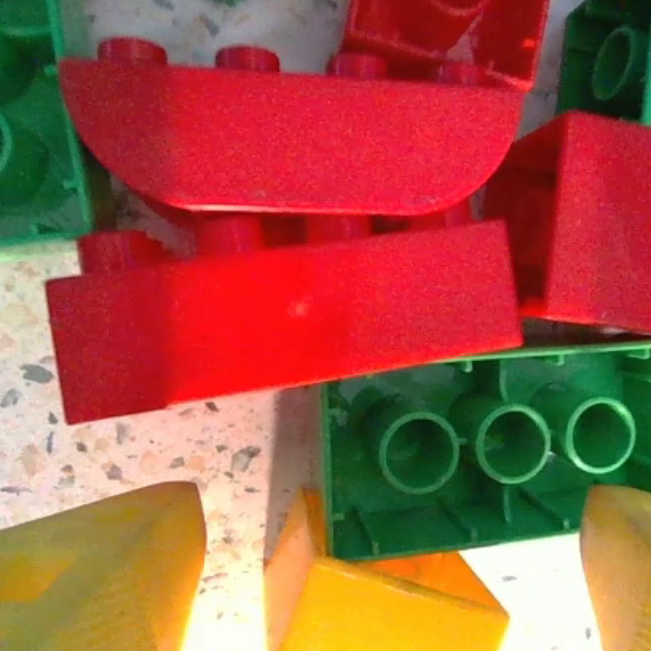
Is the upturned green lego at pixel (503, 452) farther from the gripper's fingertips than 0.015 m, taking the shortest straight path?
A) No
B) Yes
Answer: B
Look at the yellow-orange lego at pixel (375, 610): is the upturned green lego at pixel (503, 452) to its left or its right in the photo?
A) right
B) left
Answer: A
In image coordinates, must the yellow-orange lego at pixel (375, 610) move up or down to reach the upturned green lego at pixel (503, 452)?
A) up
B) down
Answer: A
